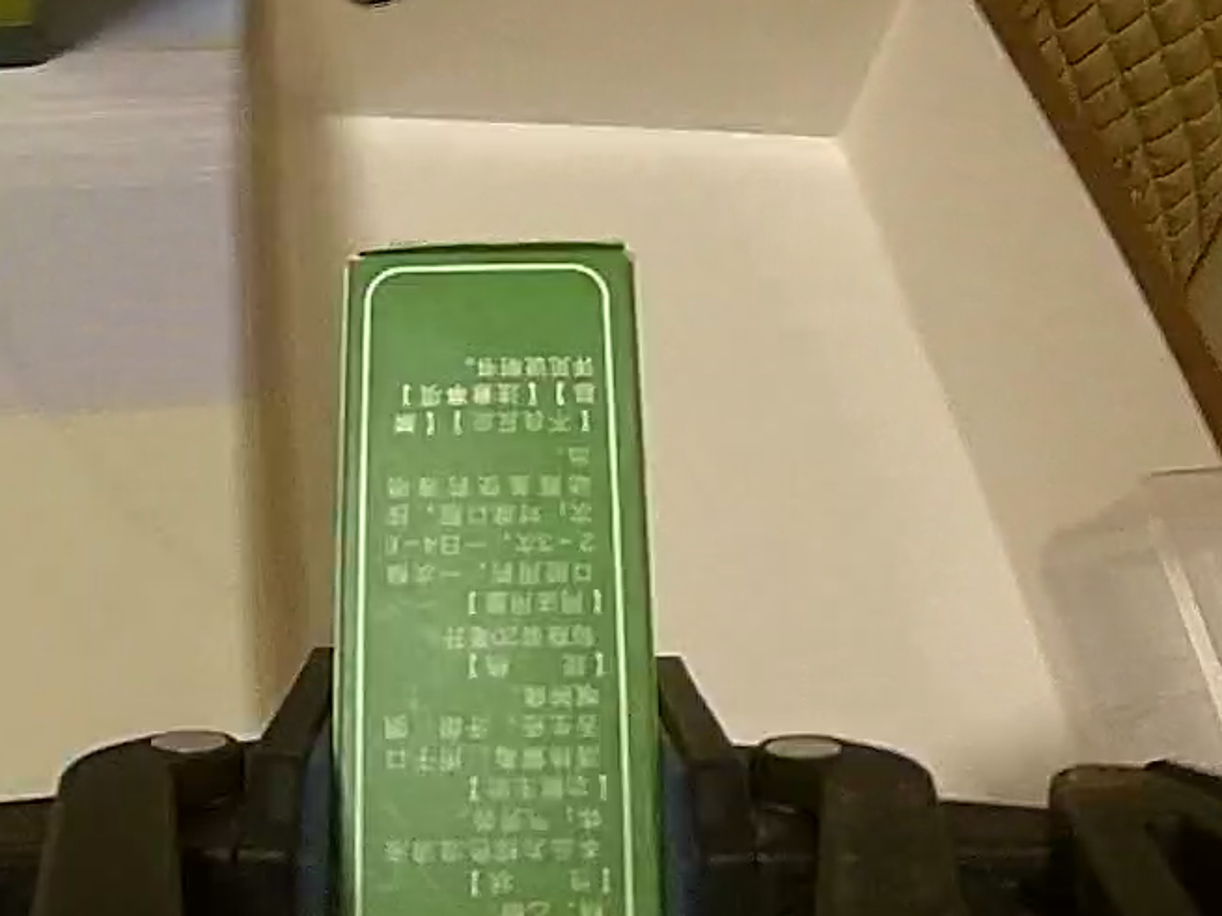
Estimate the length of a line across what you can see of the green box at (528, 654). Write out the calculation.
Actual size ≈ 2.8 cm
Edges: (336, 656), (651, 654)
Size in pixels = √((651 − 336)² + (656 − 654)²) = 315 px
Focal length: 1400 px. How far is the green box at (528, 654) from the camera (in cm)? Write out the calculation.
Depth = focal length × actual size / size in pixels = 1400 × 2.8 / 315 = 12.4 cm
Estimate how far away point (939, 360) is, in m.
0.477
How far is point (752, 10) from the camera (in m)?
0.491
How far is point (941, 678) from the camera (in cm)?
39.5
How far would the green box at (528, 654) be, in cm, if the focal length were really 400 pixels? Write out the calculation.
Depth = focal length × actual size / size in pixels = 400 × 2.8 / 315 = 3.6 cm
